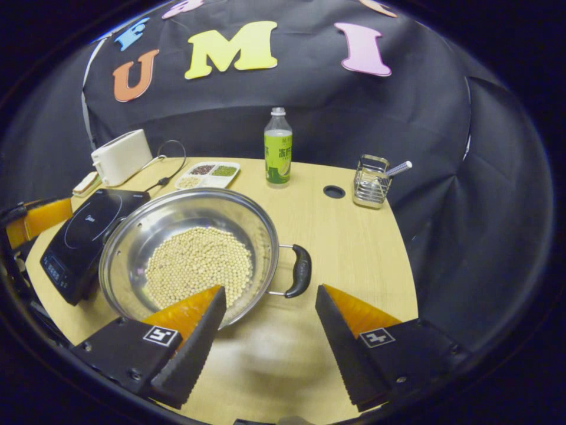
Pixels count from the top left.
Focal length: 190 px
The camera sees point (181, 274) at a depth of 26.3 cm.
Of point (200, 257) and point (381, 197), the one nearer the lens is point (200, 257).
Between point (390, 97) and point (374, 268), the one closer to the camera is point (374, 268).
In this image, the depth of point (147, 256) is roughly 26.7 cm.
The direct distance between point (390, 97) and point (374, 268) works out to 60.9 cm.
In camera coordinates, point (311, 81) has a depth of 47.1 cm.
